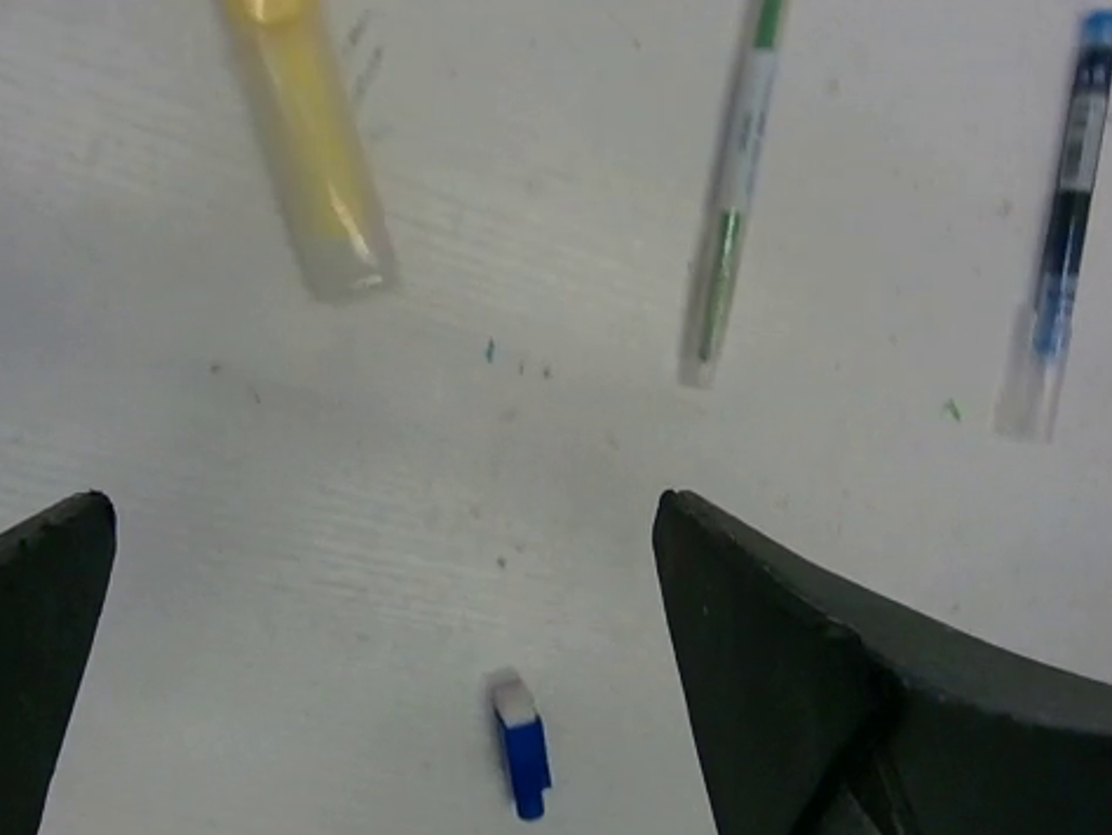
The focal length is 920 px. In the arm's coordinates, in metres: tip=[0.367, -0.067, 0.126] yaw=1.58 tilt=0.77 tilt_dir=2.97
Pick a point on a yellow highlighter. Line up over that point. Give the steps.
Yellow highlighter: at (294, 66)
Spot straight below the gripper: (341, 404)
Error right in the picture ≈ -0.013 m
Error up in the picture ≈ 0.091 m
Picture right, in the arm's axes = (cos(yaw), sin(yaw)) = (cos(1.58), sin(1.58)) = (-0.009, 1.000)
Picture up, in the arm's axes = (-sin(yaw), cos(yaw)) = (-1.000, -0.009)
Move = error right × picture right + error up × picture up = -0.013 × (-0.009, 1.000) + 0.091 × (-1.000, -0.009) = (-0.091, -0.014) m
Goal = tip + move = (0.367, -0.067) + (-0.091, -0.014) = (0.276, -0.081) m
Distance to move = √((-0.091)² + (-0.014)²) = 0.092 m
Lined up to begin with (within 0.02 m)? 0.092 ≥ 0.02, so no
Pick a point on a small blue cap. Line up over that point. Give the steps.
Small blue cap: at (519, 742)
Spot straight below the gripper: (341, 404)
Error right in the picture ≈ 0.051 m
Error up in the picture ≈ -0.100 m
Picture right, in the arm's axes = (cos(yaw), sin(yaw)) = (cos(1.58), sin(1.58)) = (-0.009, 1.000)
Picture up, in the arm's axes = (-sin(yaw), cos(yaw)) = (-1.000, -0.009)
Move = error right × picture right + error up × picture up = 0.051 × (-0.009, 1.000) + (-0.100) × (-1.000, -0.009) = (0.100, 0.052) m
Goal = tip + move = (0.367, -0.067) + (0.100, 0.052) = (0.467, -0.015) m
Distance to move = √(0.100² + 0.052²) = 0.113 m
Lined up to begin with (within 0.02 m)? 0.113 ≥ 0.02, so no
